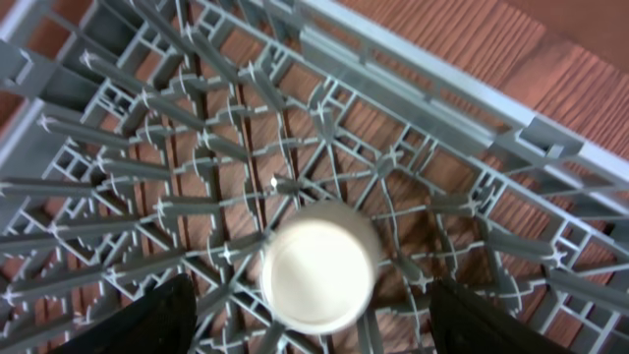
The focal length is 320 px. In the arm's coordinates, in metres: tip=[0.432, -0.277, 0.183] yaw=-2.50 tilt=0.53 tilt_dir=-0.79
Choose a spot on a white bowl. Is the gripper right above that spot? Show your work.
White bowl: pixel (321, 252)
Spot straight below the gripper: (321, 259)
Offset right in the image: about 0.000 m
Offset up in the image: about 0.004 m
Image right, in the arm's axes = (cos(yaw), sin(yaw)) = (cos(-2.50), sin(-2.50)) = (-0.801, -0.598)
Image up, in the arm's axes = (-sin(yaw), cos(yaw)) = (0.598, -0.801)
Move = offset right * image right + offset up * image up = 0.000 * (-0.801, -0.598) + 0.004 * (0.598, -0.801) = (0.002, -0.003) m
Goal = tip + move = (0.432, -0.277) + (0.002, -0.003) = (0.434, -0.280) m
Distance to move = sqrt(0.002^2 + (-0.003)^2) = 0.004 m
Lined up (within 0.02 m)? 0.004 < 0.02, so yes
